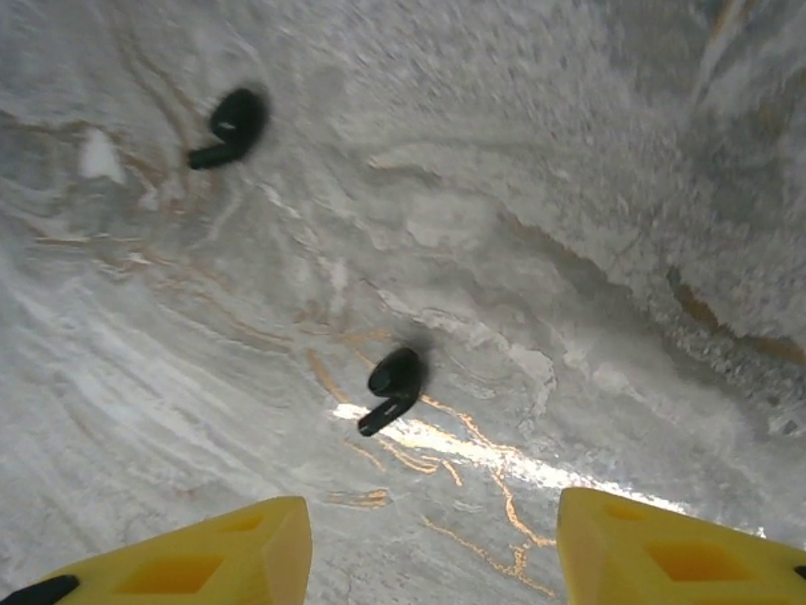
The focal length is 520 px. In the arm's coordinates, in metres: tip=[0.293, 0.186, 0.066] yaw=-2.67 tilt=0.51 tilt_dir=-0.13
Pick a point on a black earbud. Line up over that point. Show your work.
Black earbud: pixel (393, 386)
Going straight down, the gripper lands at: (512, 423)
Offset right in the picture ≈ -0.028 m
Offset up in the picture ≈ 0.011 m
Picture right, in the arm's axes = (cos(yaw), sin(yaw)) = (cos(-2.67), sin(-2.67)) = (-0.891, -0.454)
Picture up, in the arm's axes = (-sin(yaw), cos(yaw)) = (0.454, -0.891)
Move = offset right × picture right + offset up × picture up = -0.028 × (-0.891, -0.454) + 0.011 × (0.454, -0.891) = (0.030, 0.003) m
New position = tip + move = (0.293, 0.186) + (0.030, 0.003) = (0.323, 0.189) m
Length of the move = √(0.030² + 0.003²) = 0.030 m
Lined up to begin with (within 0.02 m)? 0.030 ≥ 0.02, so no
